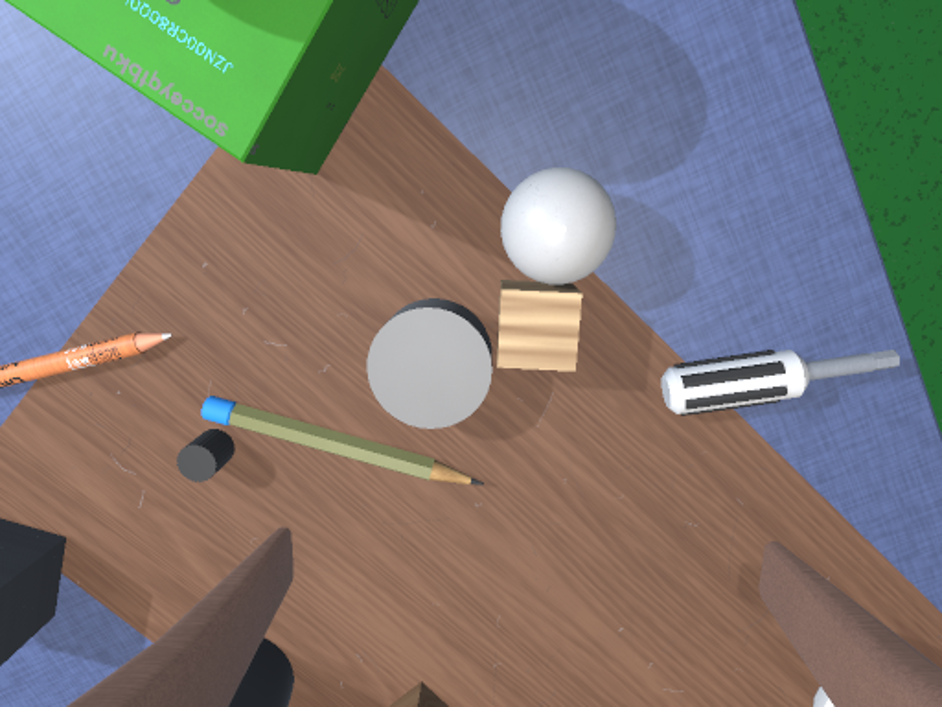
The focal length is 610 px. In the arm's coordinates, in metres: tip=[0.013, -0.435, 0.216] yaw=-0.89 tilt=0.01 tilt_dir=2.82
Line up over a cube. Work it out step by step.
Cube: at (538, 324)
Where the gripper would land: (511, 389)
Offset right in the image ≈ 0.008 m
Offset up in the image ≈ 0.036 m
Image right, in the arm's axes = (cos(yaw), sin(yaw)) = (cos(-0.89), sin(-0.89)) = (0.629, -0.777)
Image up, in the arm's axes = (-sin(yaw), cos(yaw)) = (0.777, 0.629)
Move = offset right × image right + offset up × image up = 0.008 × (0.629, -0.777) + 0.036 × (0.777, 0.629) = (0.033, 0.016) m
Target = tip + move = (0.013, -0.435) + (0.033, 0.016) = (0.046, -0.419) m
Length of the move = √(0.033² + 0.016²) = 0.037 m
Lined up before moving (within 0.02 m)? 0.037 ≥ 0.02, so no
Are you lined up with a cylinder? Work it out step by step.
Cylinder: at (431, 363)
Where the gripper would land: (511, 389)
Offset right in the image ≈ -0.033 m
Offset up in the image ≈ 0.018 m
Image right, in the arm's axes = (cos(yaw), sin(yaw)) = (cos(-0.89), sin(-0.89)) = (0.629, -0.777)
Image up, in the arm's axes = (-sin(yaw), cos(yaw)) = (0.777, 0.629)
Move = offset right × image right + offset up × image up = -0.033 × (0.629, -0.777) + 0.018 × (0.777, 0.629) = (-0.007, 0.037) m
Target = tip + move = (0.013, -0.435) + (-0.007, 0.037) = (0.006, -0.398) m
Length of the move = √((-0.007)² + 0.037²) = 0.038 m
Lined up (within 0.02 m)? 0.038 ≥ 0.02, so no
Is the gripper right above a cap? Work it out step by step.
Cap: at (205, 455)
Where the gripper would land: (511, 389)
Offset right in the image ≈ -0.129 m
Offset up in the image ≈ -0.026 m
Image right, in the arm's axes = (cos(yaw), sin(yaw)) = (cos(-0.89), sin(-0.89)) = (0.629, -0.777)
Image up, in the arm's axes = (-sin(yaw), cos(yaw)) = (0.777, 0.629)
Move = offset right × image right + offset up × image up = -0.129 × (0.629, -0.777) + (-0.026) × (0.777, 0.629) = (-0.101, 0.084) m
Target = tip + move = (0.013, -0.435) + (-0.101, 0.084) = (-0.088, -0.351) m
Length of the move = √((-0.101)² + 0.084²) = 0.131 m
Lined up (within 0.02 m)? 0.131 ≥ 0.02, so no
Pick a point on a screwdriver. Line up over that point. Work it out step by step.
Screwdriver: at (757, 378)
Where the gripper would land: (511, 389)
Offset right in the image ≈ 0.096 m
Offset up in the image ≈ 0.014 m
Image right, in the arm's axes = (cos(yaw), sin(yaw)) = (cos(-0.89), sin(-0.89)) = (0.629, -0.777)
Image up, in the arm's axes = (-sin(yaw), cos(yaw)) = (0.777, 0.629)
Move = offset right × image right + offset up × image up = 0.096 × (0.629, -0.777) + 0.014 × (0.777, 0.629) = (0.071, -0.066) m
Target = tip + move = (0.013, -0.435) + (0.071, -0.066) = (0.084, -0.501) m
Length of the move = √(0.071² + (-0.066)²) = 0.097 m
Lined up before moving (within 0.02 m)? 0.097 ≥ 0.02, so no
